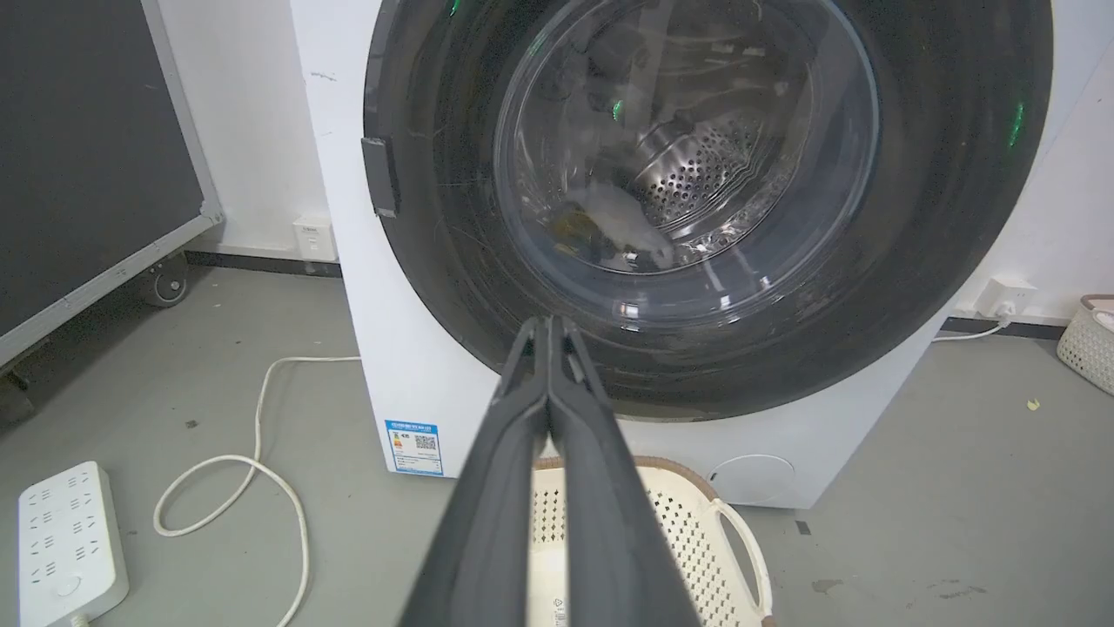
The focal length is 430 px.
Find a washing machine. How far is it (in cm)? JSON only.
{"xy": [714, 175], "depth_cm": 39.0}
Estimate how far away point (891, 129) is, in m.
0.301
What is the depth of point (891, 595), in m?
0.532
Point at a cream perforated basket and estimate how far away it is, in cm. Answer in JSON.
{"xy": [690, 508], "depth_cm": 49.9}
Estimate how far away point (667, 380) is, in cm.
42.0
